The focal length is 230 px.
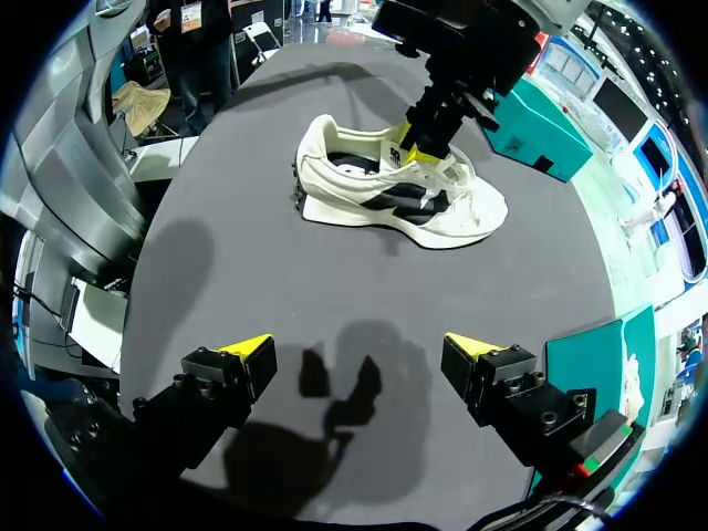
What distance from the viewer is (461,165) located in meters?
0.240

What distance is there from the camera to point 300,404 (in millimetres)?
201

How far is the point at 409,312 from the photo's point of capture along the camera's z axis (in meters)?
0.258

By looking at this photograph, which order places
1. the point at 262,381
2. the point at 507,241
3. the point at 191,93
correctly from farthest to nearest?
the point at 191,93 > the point at 507,241 > the point at 262,381

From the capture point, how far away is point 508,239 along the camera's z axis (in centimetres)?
32.3

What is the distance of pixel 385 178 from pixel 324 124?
3.41 inches

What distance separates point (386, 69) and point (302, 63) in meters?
0.256

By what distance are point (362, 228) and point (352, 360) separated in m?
0.159

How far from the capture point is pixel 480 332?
0.255 meters

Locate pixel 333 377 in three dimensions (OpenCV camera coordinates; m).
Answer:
(-0.026, 0.127, 0.218)

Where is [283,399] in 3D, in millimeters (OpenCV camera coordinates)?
(-78, 151, 200)

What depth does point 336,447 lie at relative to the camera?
0.184 metres

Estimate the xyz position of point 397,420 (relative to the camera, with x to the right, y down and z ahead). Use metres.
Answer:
(0.041, 0.179, 0.203)

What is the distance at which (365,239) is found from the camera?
11.44 inches

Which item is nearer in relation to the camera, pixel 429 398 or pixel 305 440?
pixel 305 440

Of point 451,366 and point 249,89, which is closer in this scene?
point 451,366

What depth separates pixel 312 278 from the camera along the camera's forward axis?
10.30 inches

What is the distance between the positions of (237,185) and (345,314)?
0.790ft

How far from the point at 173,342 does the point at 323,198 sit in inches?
10.01

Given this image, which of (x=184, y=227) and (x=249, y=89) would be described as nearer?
(x=184, y=227)

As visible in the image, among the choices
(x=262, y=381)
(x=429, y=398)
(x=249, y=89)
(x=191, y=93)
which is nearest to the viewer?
(x=262, y=381)

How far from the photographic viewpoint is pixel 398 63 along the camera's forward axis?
59.7cm

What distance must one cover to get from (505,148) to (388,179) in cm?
37.7
